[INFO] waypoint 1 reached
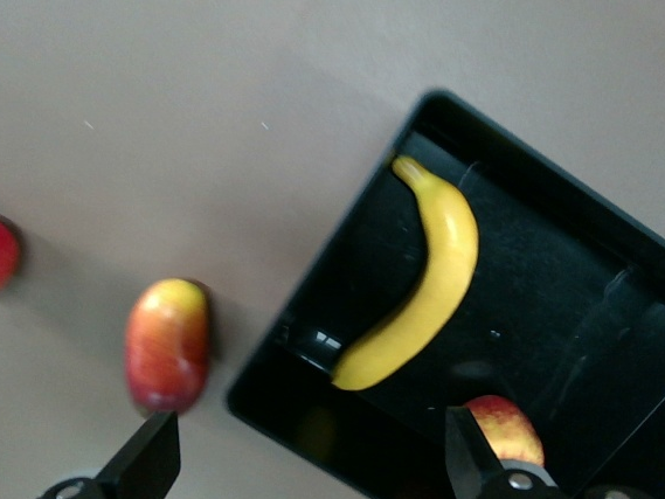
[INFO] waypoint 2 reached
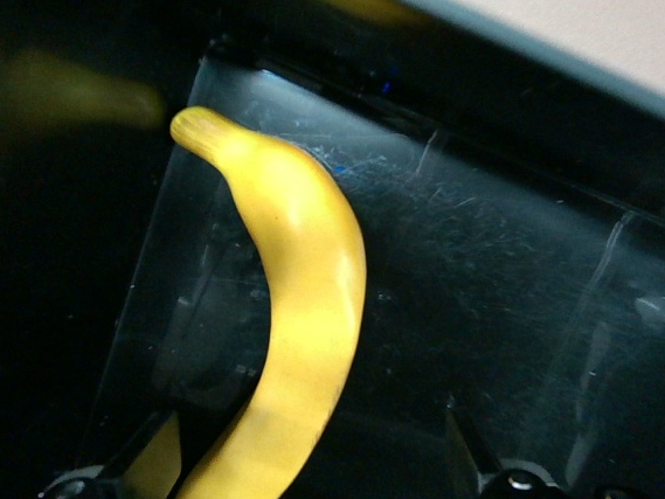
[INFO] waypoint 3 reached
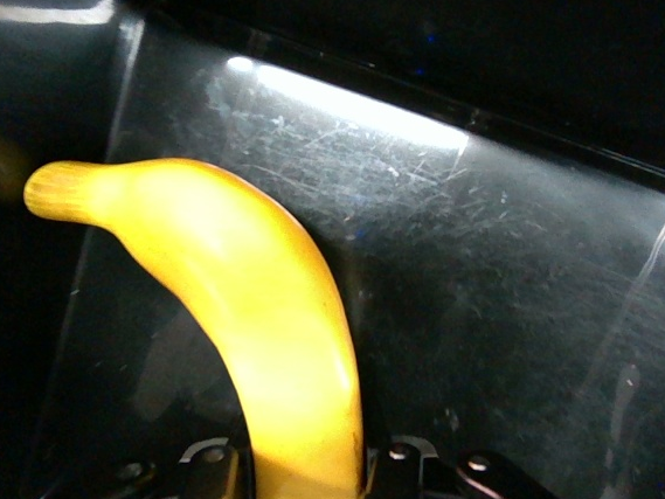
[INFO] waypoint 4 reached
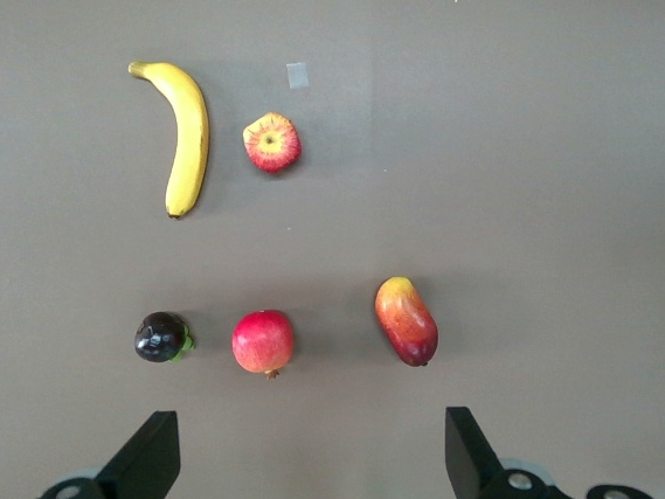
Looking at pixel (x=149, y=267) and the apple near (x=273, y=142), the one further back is pixel (x=149, y=267).
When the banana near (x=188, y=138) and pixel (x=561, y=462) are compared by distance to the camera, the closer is the banana near (x=188, y=138).
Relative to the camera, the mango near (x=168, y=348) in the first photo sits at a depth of 35.0 centimetres.
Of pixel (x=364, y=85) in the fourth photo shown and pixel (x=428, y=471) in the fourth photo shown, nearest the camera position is pixel (x=364, y=85) in the fourth photo shown.
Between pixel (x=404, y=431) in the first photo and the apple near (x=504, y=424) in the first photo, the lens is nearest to the apple near (x=504, y=424) in the first photo.
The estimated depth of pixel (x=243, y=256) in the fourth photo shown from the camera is 59.8 centimetres.
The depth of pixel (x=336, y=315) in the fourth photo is 61.3 centimetres.
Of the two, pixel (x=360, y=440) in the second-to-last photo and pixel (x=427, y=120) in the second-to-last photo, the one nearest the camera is pixel (x=427, y=120) in the second-to-last photo.
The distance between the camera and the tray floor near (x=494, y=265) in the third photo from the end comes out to 19.3 centimetres.
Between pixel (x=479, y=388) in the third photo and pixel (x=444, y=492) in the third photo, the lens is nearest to pixel (x=444, y=492) in the third photo.
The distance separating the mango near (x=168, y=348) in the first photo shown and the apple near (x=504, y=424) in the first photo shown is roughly 26.2 centimetres.
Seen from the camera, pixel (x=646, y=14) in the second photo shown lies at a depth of 16.8 centimetres.
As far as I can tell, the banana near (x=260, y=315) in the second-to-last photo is 16.0 centimetres from the camera.
